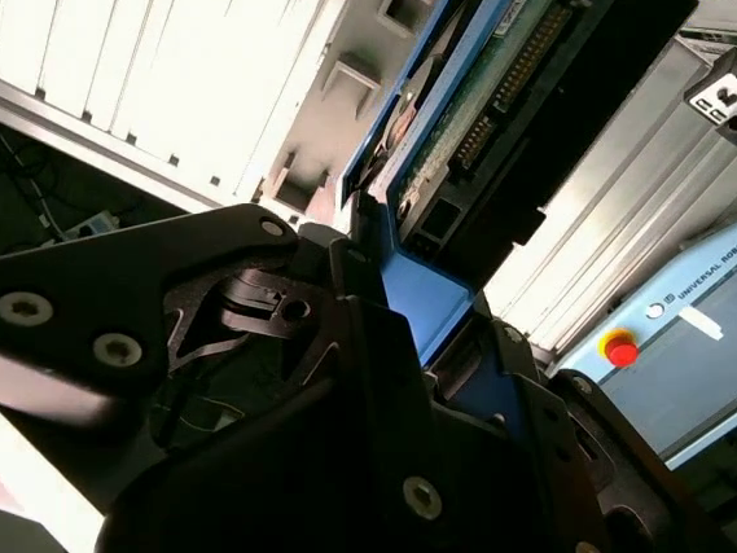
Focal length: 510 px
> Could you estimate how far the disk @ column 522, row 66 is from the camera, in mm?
117
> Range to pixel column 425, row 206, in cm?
12.9
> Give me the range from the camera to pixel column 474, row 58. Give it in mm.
146
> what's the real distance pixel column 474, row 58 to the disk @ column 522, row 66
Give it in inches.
1.3
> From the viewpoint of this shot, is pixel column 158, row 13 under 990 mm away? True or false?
true
